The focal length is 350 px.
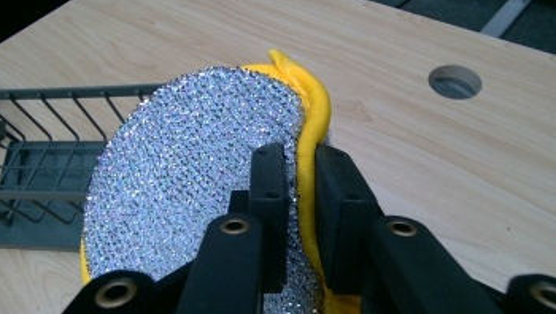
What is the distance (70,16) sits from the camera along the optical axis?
1.642 ft

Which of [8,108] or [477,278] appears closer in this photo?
[477,278]

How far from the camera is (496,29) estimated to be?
1290 millimetres

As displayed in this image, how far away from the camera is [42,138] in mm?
369

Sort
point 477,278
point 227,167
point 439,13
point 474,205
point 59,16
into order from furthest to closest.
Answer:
point 439,13 > point 59,16 > point 474,205 > point 477,278 > point 227,167

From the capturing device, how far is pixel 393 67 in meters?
0.372

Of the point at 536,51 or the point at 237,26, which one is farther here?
the point at 237,26

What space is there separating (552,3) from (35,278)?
1818 millimetres

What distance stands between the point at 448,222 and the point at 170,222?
23.7 centimetres

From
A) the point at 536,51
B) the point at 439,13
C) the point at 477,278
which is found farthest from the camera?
the point at 439,13

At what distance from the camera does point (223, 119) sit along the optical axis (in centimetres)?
10.3

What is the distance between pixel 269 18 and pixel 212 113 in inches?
14.84

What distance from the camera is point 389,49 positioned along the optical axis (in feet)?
1.270

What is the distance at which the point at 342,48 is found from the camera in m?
0.396

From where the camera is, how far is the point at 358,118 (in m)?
0.337

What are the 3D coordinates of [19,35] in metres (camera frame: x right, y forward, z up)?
(-0.373, 0.489, 0.176)

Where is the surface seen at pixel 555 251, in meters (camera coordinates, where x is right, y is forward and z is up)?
(0.198, 0.249, -0.068)

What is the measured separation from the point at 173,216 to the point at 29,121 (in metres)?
0.390

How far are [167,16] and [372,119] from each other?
0.321 meters

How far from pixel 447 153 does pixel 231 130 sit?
0.852 feet

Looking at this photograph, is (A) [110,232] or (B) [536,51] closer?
(A) [110,232]

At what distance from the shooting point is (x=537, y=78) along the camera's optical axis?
34.2 centimetres

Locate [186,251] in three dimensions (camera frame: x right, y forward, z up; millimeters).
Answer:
(-26, 98, -27)
